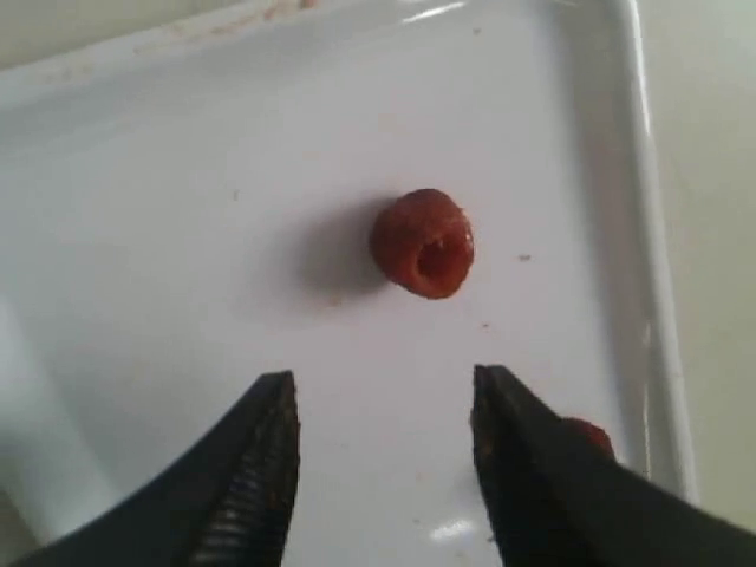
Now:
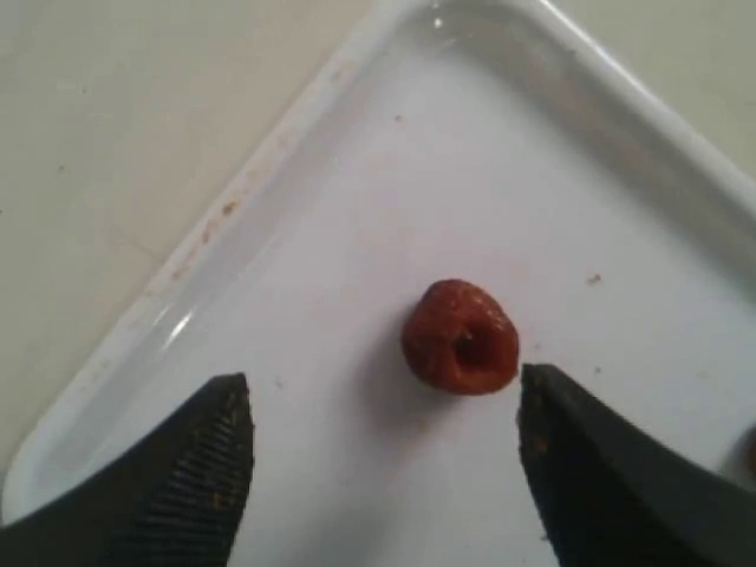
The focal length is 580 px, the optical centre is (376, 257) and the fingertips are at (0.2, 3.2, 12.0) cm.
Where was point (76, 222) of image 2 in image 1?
out of view
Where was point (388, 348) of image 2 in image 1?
[349, 221]
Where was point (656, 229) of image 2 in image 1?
[584, 245]
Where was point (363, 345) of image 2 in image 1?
[331, 207]
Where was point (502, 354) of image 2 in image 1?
[454, 273]
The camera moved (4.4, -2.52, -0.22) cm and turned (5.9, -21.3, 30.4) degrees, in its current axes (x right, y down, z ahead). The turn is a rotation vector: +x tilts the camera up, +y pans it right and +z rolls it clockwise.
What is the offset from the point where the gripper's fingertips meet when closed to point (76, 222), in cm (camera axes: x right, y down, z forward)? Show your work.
Match in image 1: out of view, so can't triangulate
Depth by eye ≈ 15.2 cm
Right of the camera = (x − centre x) × depth / focal length = (76 − 376) × 15.2 / 580 = -7.9 cm
Down from the camera = (y − centre y) × depth / focal length = (222 − 257) × 15.2 / 580 = -0.9 cm
From the fingertips = (right, down, depth) − fingertips = (-7.9, -0.9, 15.2) − (0.2, 3.2, 12.0) = (-8.1, -4.1, 3.2) cm
Is that point where the fingertips would close? no
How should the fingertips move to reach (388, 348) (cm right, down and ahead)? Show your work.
Match in image 1: (349, 221)
Lens distortion: small
Without the rotation = (349, 221) rotated by (-5.9, 21.3, -30.4) degrees = (561, 239)
Shift in x = 561 − 388 = 173 px
Pixels from centre = 561 − 376 = 185 px
Depth = (focal length × move right − pixels from centre × move ahead) / shift = (580 × 4.4 − 185 × (-0.22)) / 173 = (2552 − (-40.7)) / 173 = 2592.7 / 173 = 15.0 cm
Right of the camera = (x − centre x) × depth / focal length = (388 − 376) × 15.0 / 580 = 0.3 cm
Down from the camera = (y − centre y) × depth / focal length = (348 − 257) × 15.0 / 580 = 2.4 cm
From the fingertips = (right, down, depth) − fingertips = (0.3, 2.4, 15.0) − (0.2, 3.2, 12.0) = (0.1, -0.8, 3.0) cm
Is that point where the fingertips would close? no
